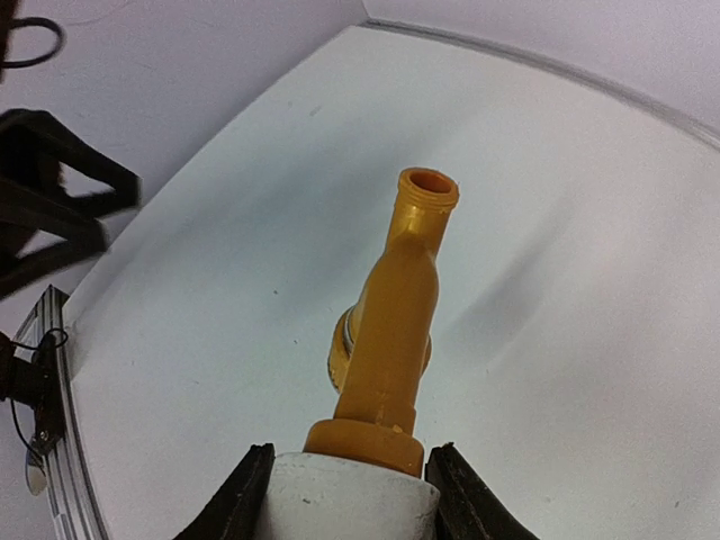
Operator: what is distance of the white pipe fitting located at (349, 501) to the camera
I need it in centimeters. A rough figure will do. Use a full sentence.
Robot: From the viewpoint of this photo, the white pipe fitting located at (349, 501) is 6 centimeters away.
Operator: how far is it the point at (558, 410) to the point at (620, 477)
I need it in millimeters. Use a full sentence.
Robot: The actual distance between the point at (558, 410) and the point at (620, 477) is close to 61 millimeters.
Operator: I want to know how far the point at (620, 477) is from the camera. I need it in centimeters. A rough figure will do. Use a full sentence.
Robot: Looking through the camera, the point at (620, 477) is about 17 centimeters away.
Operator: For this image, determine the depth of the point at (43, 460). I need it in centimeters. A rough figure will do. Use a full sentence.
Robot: The camera is separated from the point at (43, 460) by 38 centimeters.
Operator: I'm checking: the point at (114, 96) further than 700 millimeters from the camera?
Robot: No
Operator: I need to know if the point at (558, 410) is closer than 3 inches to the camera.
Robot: No
